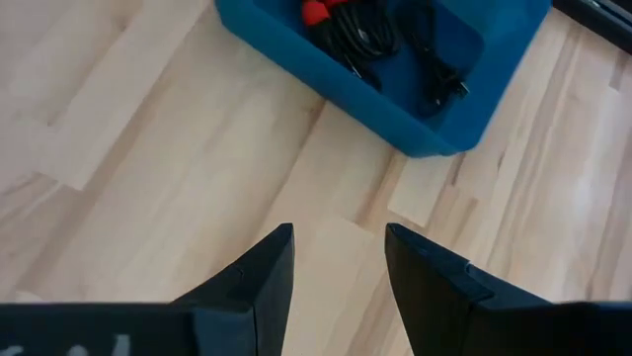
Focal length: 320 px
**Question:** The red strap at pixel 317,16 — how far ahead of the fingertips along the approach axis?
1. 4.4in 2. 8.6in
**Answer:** 2. 8.6in

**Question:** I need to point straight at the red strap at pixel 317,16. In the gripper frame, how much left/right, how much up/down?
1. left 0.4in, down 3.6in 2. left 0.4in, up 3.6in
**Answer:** 2. left 0.4in, up 3.6in

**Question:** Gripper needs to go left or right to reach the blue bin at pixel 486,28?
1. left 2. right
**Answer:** 2. right

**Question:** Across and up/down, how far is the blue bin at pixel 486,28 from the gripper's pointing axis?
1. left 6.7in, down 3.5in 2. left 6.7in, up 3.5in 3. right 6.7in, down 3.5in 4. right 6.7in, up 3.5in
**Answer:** 4. right 6.7in, up 3.5in

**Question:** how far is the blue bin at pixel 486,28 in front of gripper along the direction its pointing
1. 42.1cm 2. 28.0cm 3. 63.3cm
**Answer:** 2. 28.0cm

